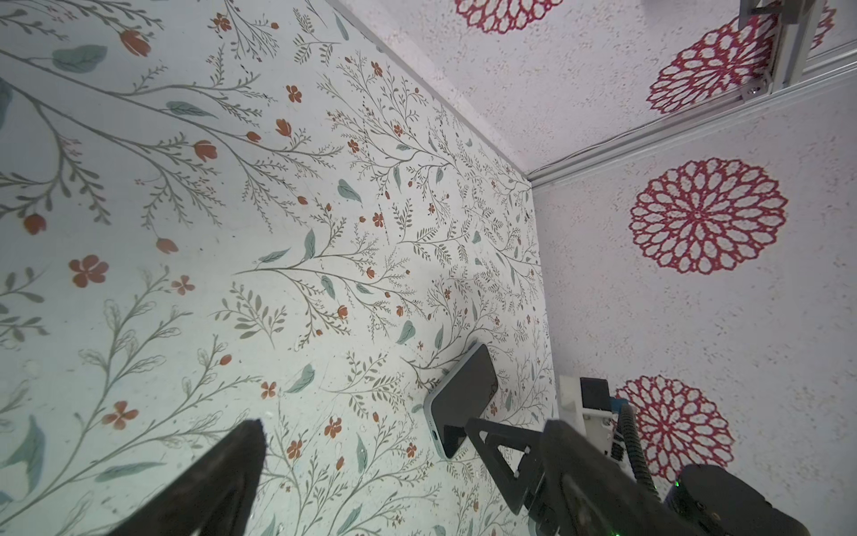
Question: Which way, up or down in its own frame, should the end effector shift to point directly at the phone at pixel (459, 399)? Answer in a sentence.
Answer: In the gripper frame, the vertical direction toward the phone at pixel (459, 399) is down.

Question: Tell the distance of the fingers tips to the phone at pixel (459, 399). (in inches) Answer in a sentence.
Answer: The distance separating the phone at pixel (459, 399) from the fingertips is 12.2in.

